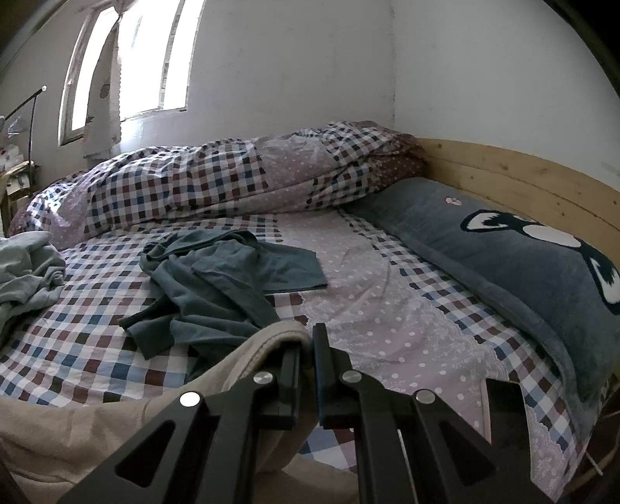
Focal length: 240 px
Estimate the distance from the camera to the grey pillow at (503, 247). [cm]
34.4
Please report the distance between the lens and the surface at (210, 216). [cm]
70.1
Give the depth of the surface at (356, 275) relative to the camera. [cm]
46.2
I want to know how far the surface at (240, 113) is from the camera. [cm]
98.5
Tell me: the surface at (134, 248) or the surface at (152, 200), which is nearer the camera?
surface at (134, 248)
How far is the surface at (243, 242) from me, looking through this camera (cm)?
43.5
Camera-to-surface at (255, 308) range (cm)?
29.8
